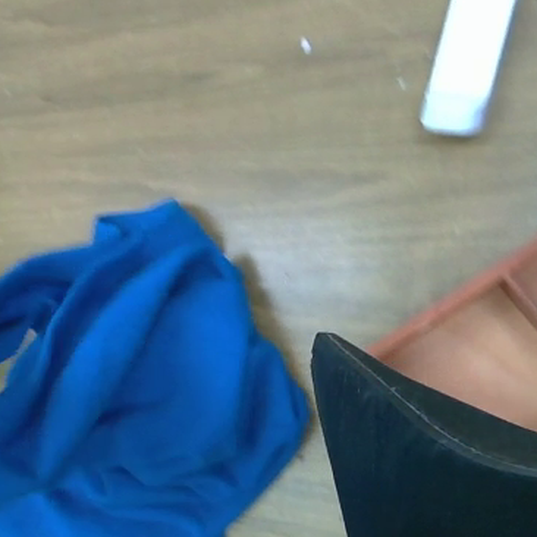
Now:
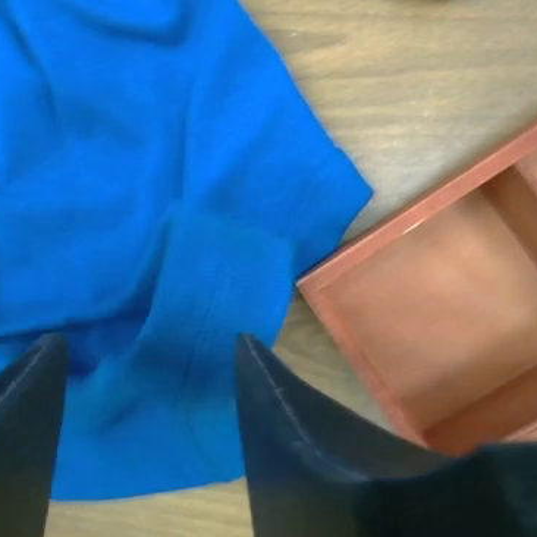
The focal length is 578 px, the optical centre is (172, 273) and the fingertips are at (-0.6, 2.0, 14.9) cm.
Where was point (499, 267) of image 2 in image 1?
[528, 359]
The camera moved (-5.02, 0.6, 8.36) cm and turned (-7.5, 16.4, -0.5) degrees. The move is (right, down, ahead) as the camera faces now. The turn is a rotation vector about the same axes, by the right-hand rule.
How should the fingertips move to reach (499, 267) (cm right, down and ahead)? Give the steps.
Match in image 1: (528, 359)
Lens distortion: small
With the camera's turn undone = (528, 359) rotated by (7.5, -16.4, 0.5) degrees = (327, 279)
Shift in x = 327 - 499 = -172 px
Pixels from centre = 327 - 172 = 155 px
Depth = (focal length * move right - pixels from centre * move ahead) / shift = (578 * (-5.02) - 155 * 8.36) / (-172) = (-2901.56 - 1295.8) / (-172) = -4197.36 / (-172) = 24.4 cm
Right of the camera: about 14.0 cm
Down from the camera: about -0.2 cm
From the fingertips = (right, down, depth) - fingertips = (14.0, -0.2, 24.4) - (-0.6, 2.0, 14.9) = (14.6, -2.2, 9.5) cm
Is that point where the fingertips would close? no
